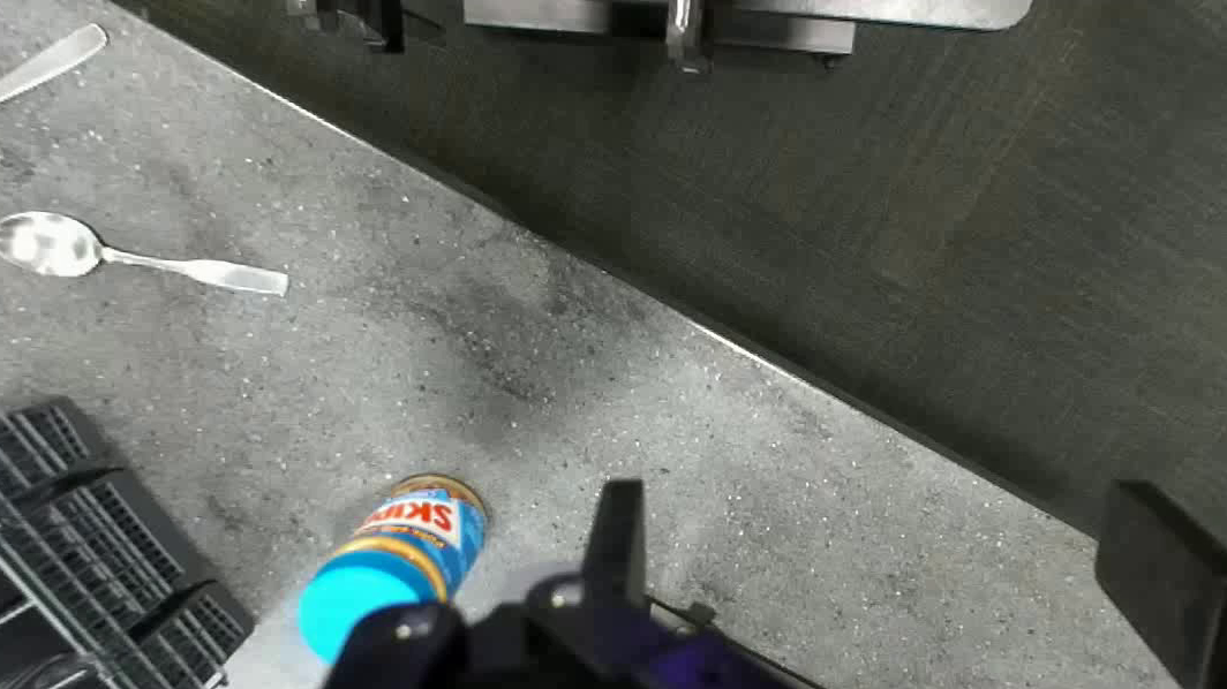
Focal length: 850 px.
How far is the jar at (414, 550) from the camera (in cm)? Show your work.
Physical span ≈ 14.7 cm
Endpoints: (317, 656), (472, 489)
Span in the image = √((472 − 317)² + (656 − 489)²) = 228 px
Distance = focal length × physical span / span in the image = 850 × 14.7 / 228 = 54.8 cm
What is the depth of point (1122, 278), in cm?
149.7
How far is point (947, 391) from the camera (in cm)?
157.7
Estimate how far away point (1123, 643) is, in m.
0.622
